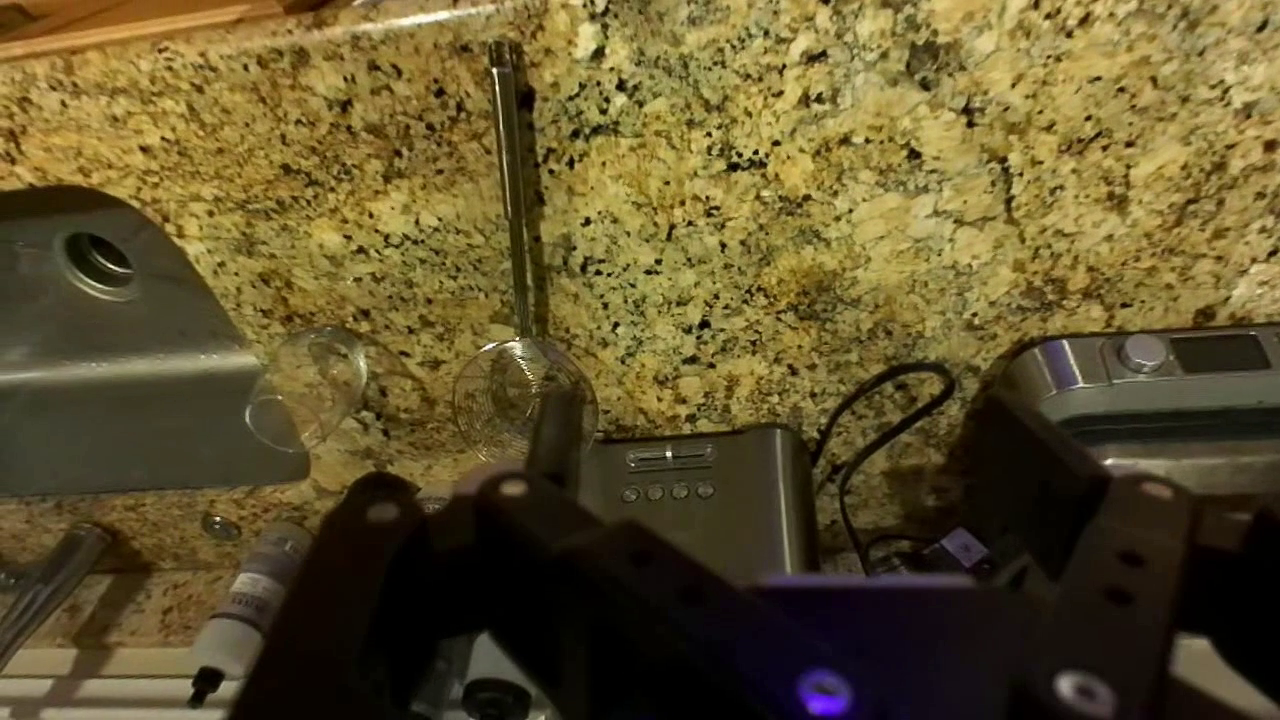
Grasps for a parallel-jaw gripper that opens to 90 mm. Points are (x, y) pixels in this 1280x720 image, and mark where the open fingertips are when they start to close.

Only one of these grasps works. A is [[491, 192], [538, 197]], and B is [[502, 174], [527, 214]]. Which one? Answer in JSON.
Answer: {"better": "A", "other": "too_narrow"}

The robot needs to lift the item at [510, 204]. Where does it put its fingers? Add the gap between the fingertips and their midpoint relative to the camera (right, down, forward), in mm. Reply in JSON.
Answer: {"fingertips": [[496, 213], [539, 215]], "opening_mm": 36, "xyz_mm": [-104, -122, 604]}

